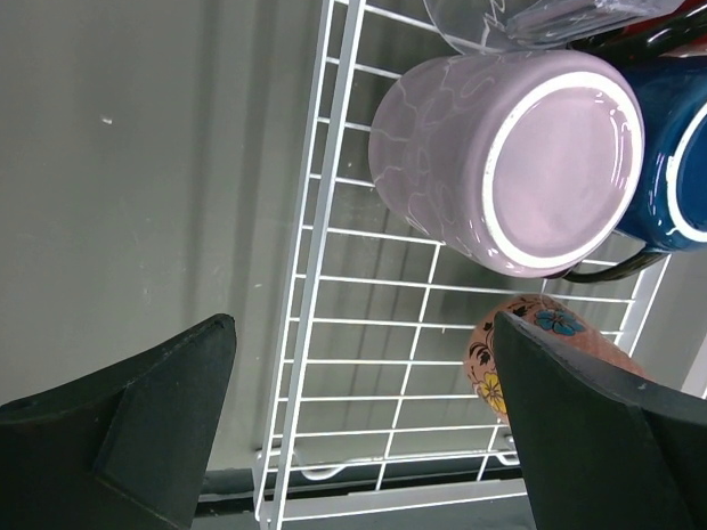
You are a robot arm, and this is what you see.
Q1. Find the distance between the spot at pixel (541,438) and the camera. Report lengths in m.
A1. 0.105 m.

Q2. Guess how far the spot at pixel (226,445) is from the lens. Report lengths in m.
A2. 0.310 m.

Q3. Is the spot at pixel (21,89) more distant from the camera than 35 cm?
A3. No.

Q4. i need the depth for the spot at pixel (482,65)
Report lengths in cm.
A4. 16.6 cm.

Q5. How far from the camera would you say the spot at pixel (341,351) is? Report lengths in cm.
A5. 31.1 cm.

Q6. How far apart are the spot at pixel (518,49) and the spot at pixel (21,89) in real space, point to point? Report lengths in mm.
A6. 231 mm.

